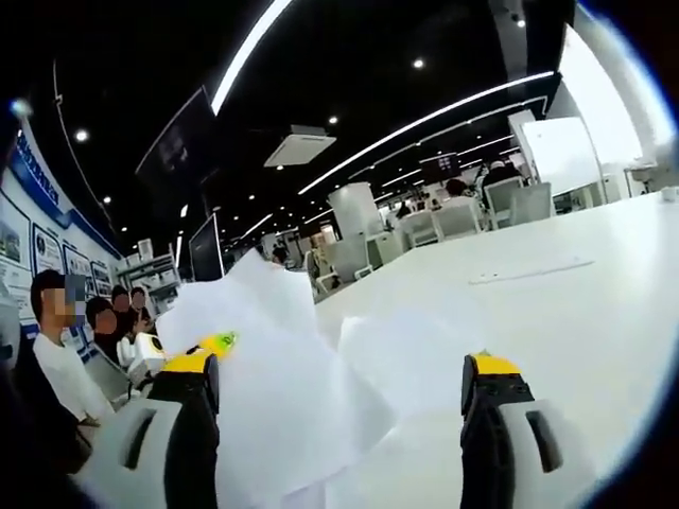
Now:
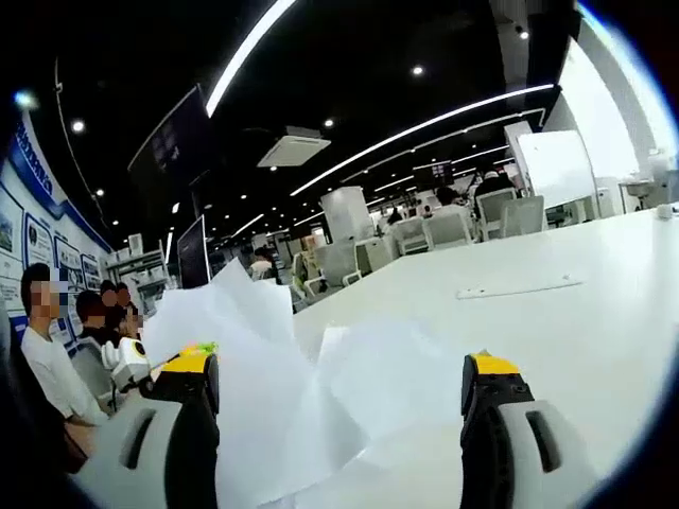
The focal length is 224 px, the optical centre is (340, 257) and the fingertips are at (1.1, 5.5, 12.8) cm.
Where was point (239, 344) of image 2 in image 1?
[259, 333]
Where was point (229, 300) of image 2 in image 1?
[247, 291]
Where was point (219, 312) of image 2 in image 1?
[237, 303]
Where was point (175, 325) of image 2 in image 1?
[192, 317]
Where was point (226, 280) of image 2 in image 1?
[243, 271]
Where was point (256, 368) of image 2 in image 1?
[278, 355]
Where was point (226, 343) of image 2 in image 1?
[245, 332]
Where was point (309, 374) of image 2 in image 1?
[331, 362]
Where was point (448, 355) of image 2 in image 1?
[464, 339]
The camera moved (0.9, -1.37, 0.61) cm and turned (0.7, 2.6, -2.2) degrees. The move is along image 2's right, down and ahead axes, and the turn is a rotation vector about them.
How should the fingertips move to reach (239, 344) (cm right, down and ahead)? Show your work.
Same point in image 1: (259, 333)
Lens distortion: too large to triangulate
Depth by eye ≈ 23.7 cm
Right of the camera ≈ -12.2 cm
Down from the camera ≈ 10.5 cm
Offset = (right, down, depth) - fingertips = (-12.2, 10.5, 23.7) - (1.1, 5.5, 12.8) = (-13.3, 5.0, 10.9) cm
Would the fingertips close on that exact spot? no
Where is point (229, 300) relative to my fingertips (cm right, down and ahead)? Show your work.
Same point in image 1: (247, 291)
Lens distortion: small
With the camera's turn undone = (247, 291) rotated by (-0.7, -2.6, 2.2) degrees = (233, 291)
Disparity in y = 291 - 300 = -9 px, too small to triangulate
Depth by eye ≈ 27.2 cm
Right of the camera ≈ -14.9 cm
Down from the camera ≈ 5.8 cm
Offset = (right, down, depth) - fingertips = (-14.9, 5.8, 27.2) - (1.1, 5.5, 12.8) = (-16.0, 0.3, 14.4) cm
Would the fingertips close on that exact spot? no
